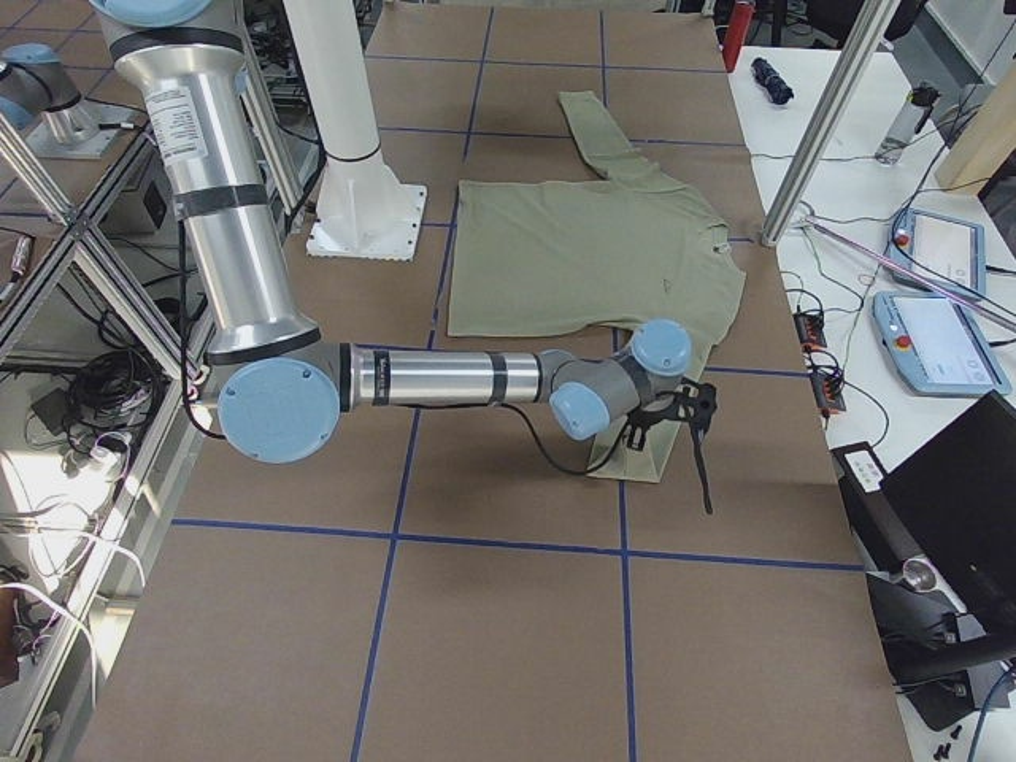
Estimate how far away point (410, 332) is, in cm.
128.2
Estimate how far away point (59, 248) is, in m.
1.489
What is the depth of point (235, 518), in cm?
103.8
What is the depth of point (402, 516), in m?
1.040
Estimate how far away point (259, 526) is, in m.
1.030
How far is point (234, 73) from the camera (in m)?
0.576
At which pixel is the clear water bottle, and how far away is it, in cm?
(905, 126), 183.4 cm
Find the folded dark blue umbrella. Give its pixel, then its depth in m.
(773, 83), 1.999 m
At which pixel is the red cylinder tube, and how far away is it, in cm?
(737, 29), 197.8 cm
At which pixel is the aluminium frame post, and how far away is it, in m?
(850, 65), 1.075 m
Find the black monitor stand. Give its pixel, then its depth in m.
(931, 648), 0.974 m
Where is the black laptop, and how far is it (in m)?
(945, 513), 0.897 m
